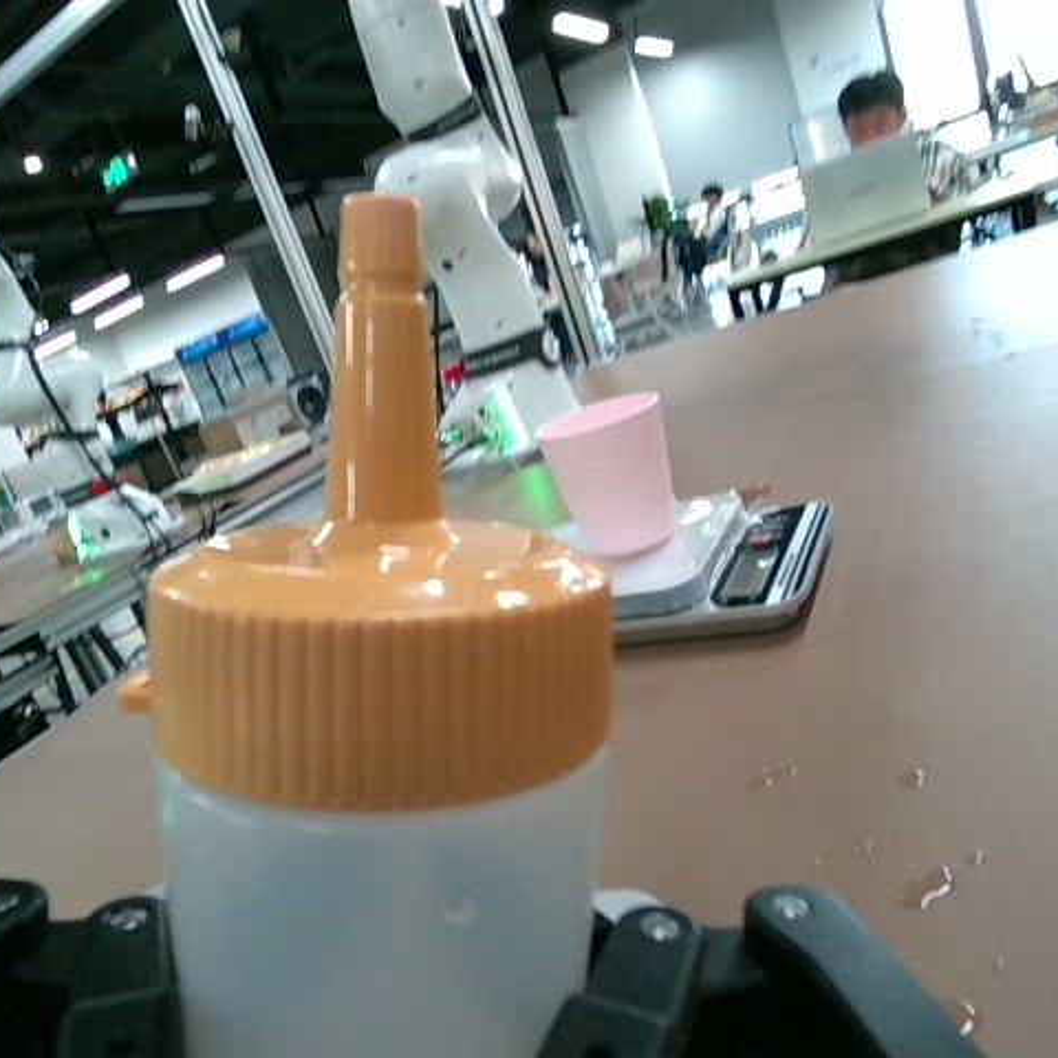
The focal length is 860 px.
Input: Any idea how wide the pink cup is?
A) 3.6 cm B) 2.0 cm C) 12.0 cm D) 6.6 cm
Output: D
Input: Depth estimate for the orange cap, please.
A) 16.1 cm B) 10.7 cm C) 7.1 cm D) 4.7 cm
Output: C
